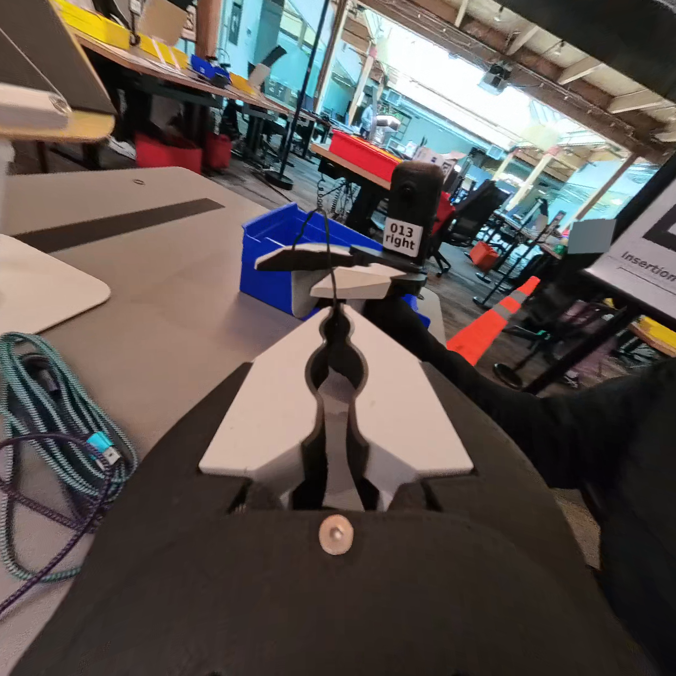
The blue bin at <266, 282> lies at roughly 0.415 metres from the camera.
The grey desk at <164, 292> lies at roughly 0.370 metres from the camera.
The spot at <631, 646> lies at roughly 0.041 metres from the camera.
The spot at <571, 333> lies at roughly 2.231 metres from the camera.
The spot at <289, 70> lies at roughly 4.894 metres from the camera.
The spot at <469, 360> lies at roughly 1.758 metres from the camera.
